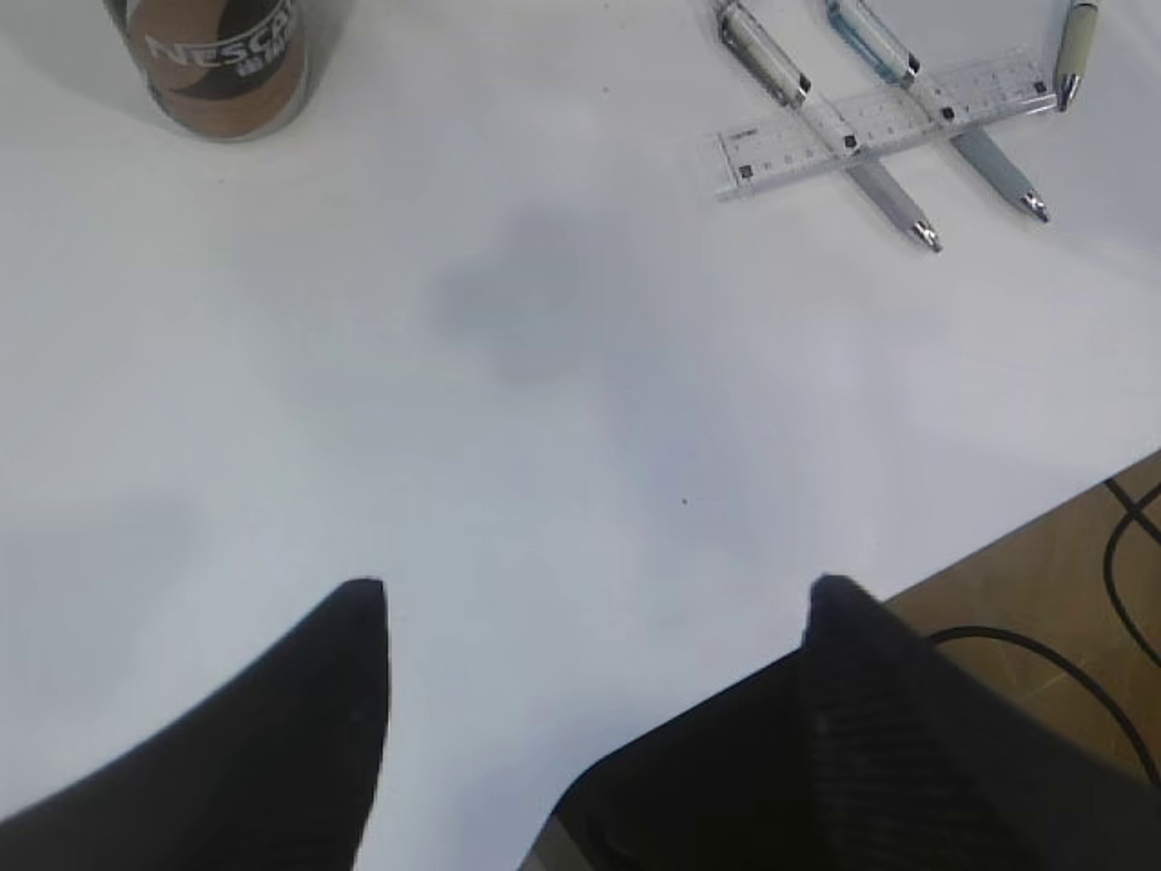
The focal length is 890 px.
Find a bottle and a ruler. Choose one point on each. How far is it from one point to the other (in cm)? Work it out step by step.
Bottle: at (224, 62), depth ≈ 28.1 cm
Ruler: at (751, 158), depth ≈ 37.4 cm
Offset across the image ≈ 18.3 cm
Depth offset = 37.4 - 28.1 = 9.3 cm
Total distance = √(offset across the image² + depth offset²) = √(18.3² + 9.3²) = 20.5 cm
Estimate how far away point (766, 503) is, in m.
0.354
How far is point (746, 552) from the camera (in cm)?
34.9
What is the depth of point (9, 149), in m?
0.318
